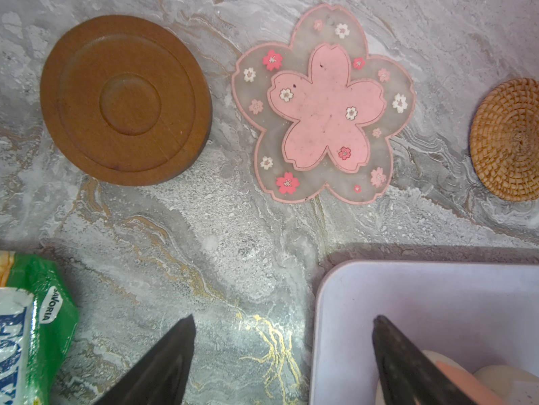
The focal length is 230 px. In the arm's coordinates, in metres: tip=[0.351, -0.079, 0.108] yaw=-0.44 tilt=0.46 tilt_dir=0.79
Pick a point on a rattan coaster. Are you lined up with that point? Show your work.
Rattan coaster: at (516, 140)
Spot straight below the gripper: (265, 260)
Gap right in the picture: about 0.237 m
Gap up in the picture: about 0.096 m
Picture right, in the arm's axes = (cos(yaw), sin(yaw)) = (cos(-0.44), sin(-0.44)) = (0.905, -0.426)
Picture up, in the arm's axes = (-sin(yaw), cos(yaw)) = (0.426, 0.905)
Move = gap right * picture right + gap up * picture up = 0.237 * (0.905, -0.426) + 0.096 * (0.426, 0.905) = (0.255, -0.014) m
Target = tip + move = (0.351, -0.079) + (0.255, -0.014) = (0.606, -0.093) m
Distance to move = sqrt(0.255^2 + (-0.014)^2) = 0.255 m
Lined up (within 0.02 m)? 0.255 >= 0.02, so no
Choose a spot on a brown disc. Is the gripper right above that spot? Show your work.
Brown disc: at (125, 100)
Spot straight below the gripper: (265, 260)
Gap right in the picture: about -0.099 m
Gap up in the picture: about 0.115 m
Picture right, in the arm's axes = (cos(yaw), sin(yaw)) = (cos(-0.44), sin(-0.44)) = (0.905, -0.426)
Picture up, in the arm's axes = (-sin(yaw), cos(yaw)) = (0.426, 0.905)
Move = gap right * picture right + gap up * picture up = -0.099 * (0.905, -0.426) + 0.115 * (0.426, 0.905) = (-0.041, 0.146) m
Target = tip + move = (0.351, -0.079) + (-0.041, 0.146) = (0.310, 0.067) m
Distance to move = sqrt((-0.041)^2 + 0.146^2) = 0.152 m
Lined up (within 0.02 m)? 0.152 >= 0.02, so no
